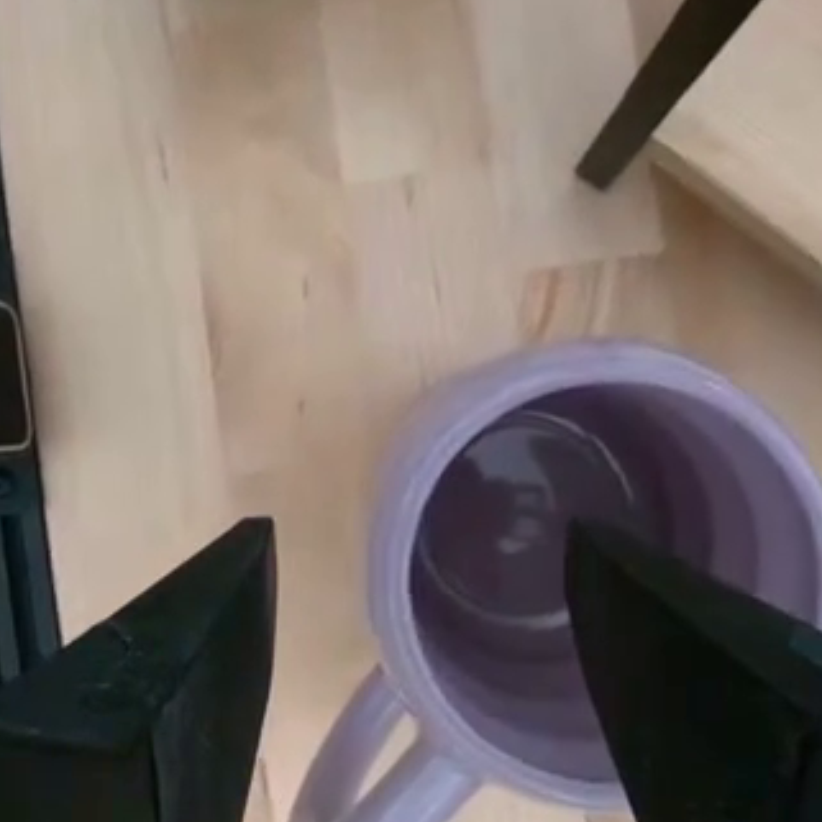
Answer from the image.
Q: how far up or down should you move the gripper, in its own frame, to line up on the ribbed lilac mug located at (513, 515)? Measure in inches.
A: Down by 2.4 inches.
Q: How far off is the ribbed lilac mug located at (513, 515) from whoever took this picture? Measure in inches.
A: 9.6 inches.
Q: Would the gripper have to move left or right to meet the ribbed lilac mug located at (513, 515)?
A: Right.
